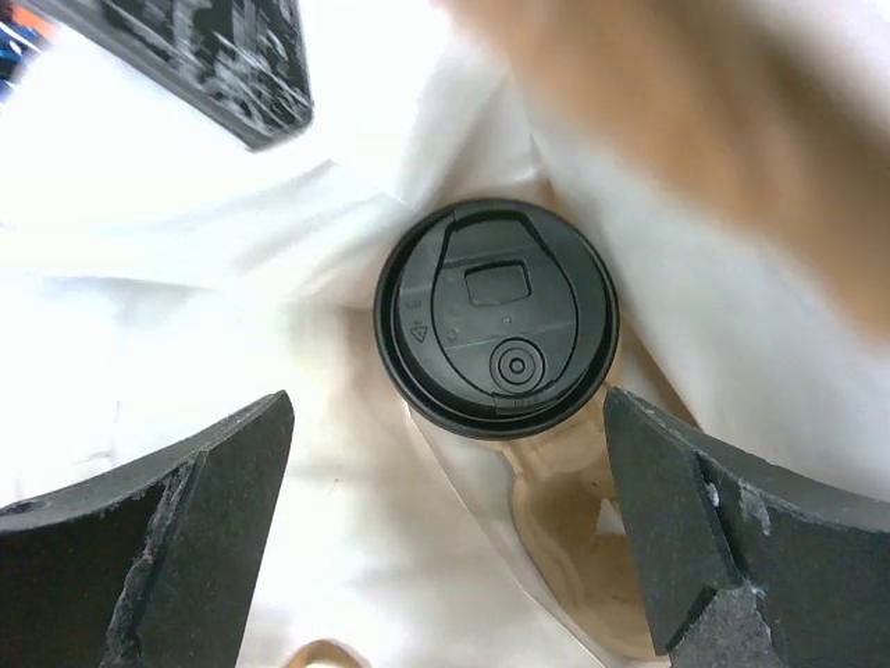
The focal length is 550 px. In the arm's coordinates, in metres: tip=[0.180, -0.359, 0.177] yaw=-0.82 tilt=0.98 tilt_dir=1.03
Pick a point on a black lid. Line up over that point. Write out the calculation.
Black lid: at (495, 305)
Where the gripper would land: (489, 396)
Error right in the image ≈ 0.002 m
Error up in the image ≈ 0.031 m
Image right, in the arm's axes = (cos(yaw), sin(yaw)) = (cos(-0.82), sin(-0.82)) = (0.682, -0.731)
Image up, in the arm's axes = (-sin(yaw), cos(yaw)) = (0.731, 0.682)
Move = error right × image right + error up × image up = 0.002 × (0.682, -0.731) + 0.031 × (0.731, 0.682) = (0.024, 0.020) m
Target = tip + move = (0.180, -0.359) + (0.024, 0.020) = (0.204, -0.339) m
Distance to move = √(0.024² + 0.020²) = 0.031 m
Lined up before the move (within 0.02 m)? 0.031 ≥ 0.02, so no
